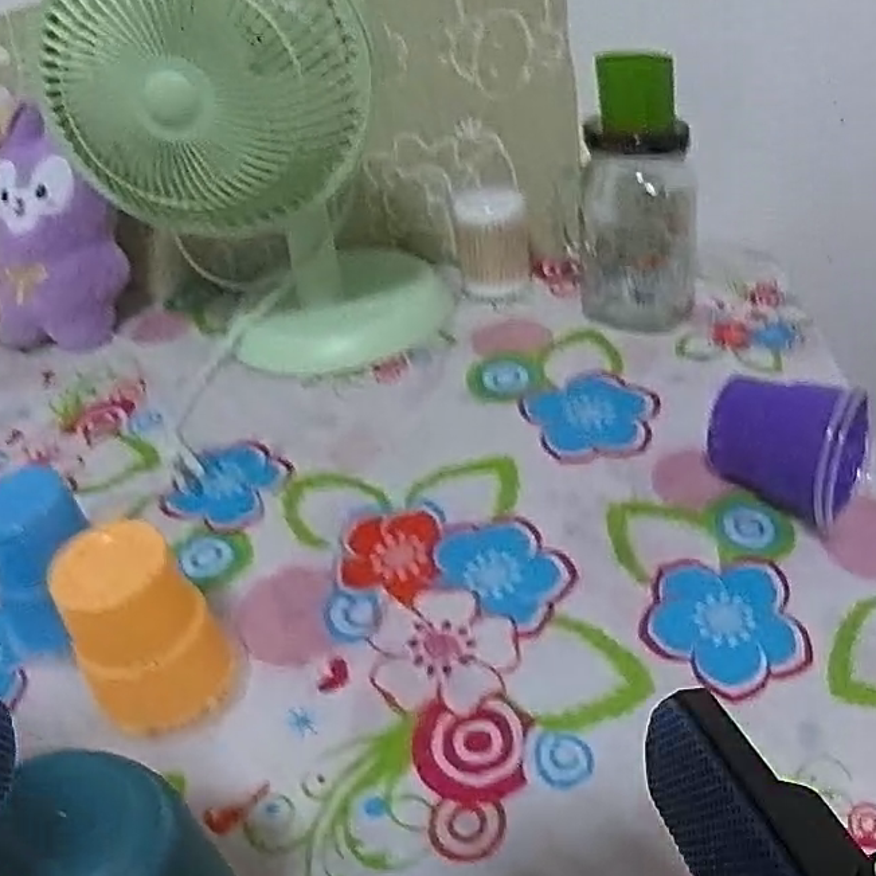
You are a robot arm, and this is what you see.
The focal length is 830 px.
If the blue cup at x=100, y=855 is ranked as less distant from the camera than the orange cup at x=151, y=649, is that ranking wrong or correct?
correct
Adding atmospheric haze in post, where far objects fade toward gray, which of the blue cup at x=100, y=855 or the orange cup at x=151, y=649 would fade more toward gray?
the orange cup
